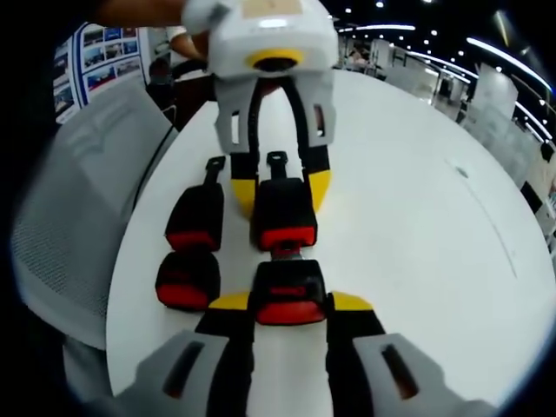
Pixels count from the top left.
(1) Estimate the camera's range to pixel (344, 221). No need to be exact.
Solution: 18 centimetres
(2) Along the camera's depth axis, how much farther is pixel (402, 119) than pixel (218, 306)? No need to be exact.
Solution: 34 centimetres
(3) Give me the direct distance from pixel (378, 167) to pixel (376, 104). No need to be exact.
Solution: 43 centimetres
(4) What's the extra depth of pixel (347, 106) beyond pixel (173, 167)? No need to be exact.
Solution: 18 centimetres
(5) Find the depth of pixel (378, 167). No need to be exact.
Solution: 25 centimetres
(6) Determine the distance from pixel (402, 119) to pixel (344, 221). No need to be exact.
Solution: 48 centimetres
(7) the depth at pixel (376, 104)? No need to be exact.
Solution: 49 centimetres
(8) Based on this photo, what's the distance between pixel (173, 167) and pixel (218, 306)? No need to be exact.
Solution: 26 centimetres
